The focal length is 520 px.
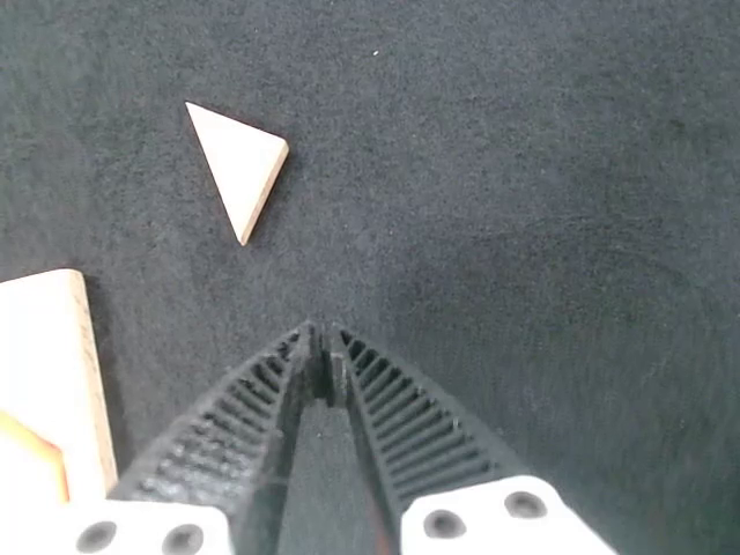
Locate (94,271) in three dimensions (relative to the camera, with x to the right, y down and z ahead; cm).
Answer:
(-9.2, -0.2, 16.9)

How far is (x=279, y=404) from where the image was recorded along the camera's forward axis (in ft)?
0.326

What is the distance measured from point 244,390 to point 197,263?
0.254 ft

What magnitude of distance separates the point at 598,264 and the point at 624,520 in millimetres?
76

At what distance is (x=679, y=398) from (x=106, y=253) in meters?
0.183

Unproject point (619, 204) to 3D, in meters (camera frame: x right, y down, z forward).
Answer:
(0.074, -0.023, 0.164)

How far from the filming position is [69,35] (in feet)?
0.592

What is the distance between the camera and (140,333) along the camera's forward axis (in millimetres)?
165

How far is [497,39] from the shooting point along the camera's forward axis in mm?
173

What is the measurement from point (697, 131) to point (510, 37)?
0.219ft

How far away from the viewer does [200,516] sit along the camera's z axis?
0.073 metres

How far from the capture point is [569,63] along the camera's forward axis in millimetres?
171

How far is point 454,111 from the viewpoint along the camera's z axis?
0.170 meters

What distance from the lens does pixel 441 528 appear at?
0.075 meters

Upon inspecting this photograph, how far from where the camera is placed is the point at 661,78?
0.169 m

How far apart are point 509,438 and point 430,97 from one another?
0.363ft

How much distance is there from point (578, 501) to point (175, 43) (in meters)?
0.195

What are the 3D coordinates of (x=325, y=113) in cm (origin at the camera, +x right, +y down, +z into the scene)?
(-1.9, -5.4, 17.3)
